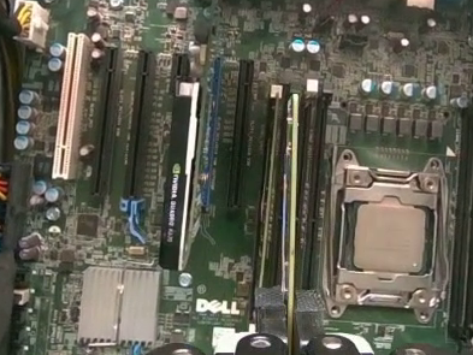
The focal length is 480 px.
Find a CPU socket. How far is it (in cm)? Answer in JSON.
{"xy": [385, 248], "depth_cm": 28.9}
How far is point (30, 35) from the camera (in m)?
0.27
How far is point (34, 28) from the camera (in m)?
0.27
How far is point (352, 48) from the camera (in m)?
0.30
